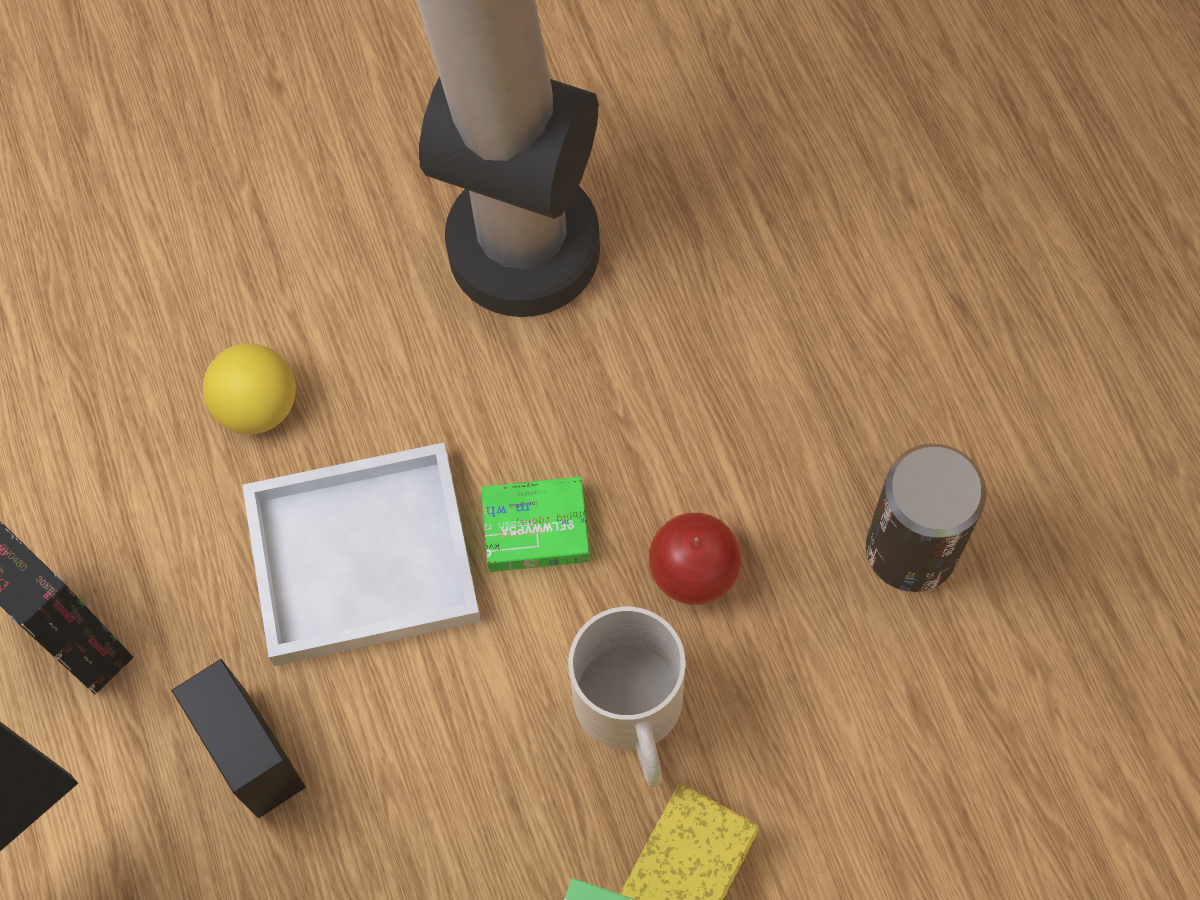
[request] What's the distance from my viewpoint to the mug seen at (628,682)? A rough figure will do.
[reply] 125 cm.
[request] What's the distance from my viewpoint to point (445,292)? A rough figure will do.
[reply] 138 cm.
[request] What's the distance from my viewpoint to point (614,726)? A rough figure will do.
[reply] 118 cm.
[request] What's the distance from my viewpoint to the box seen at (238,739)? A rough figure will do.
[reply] 116 cm.
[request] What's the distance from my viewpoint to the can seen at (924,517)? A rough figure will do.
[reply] 117 cm.
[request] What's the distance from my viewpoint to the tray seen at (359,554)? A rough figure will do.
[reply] 129 cm.
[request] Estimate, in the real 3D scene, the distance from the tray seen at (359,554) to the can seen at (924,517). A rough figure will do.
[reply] 40 cm.
